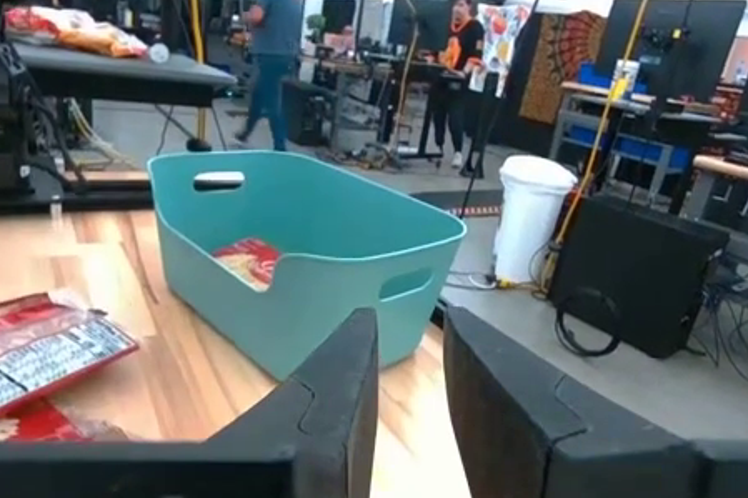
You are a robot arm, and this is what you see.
The gripper's remaining advance to be level with the teal basket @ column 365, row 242 is 17 inches.
Horizontally, the teal basket is offset from the gripper to the left.
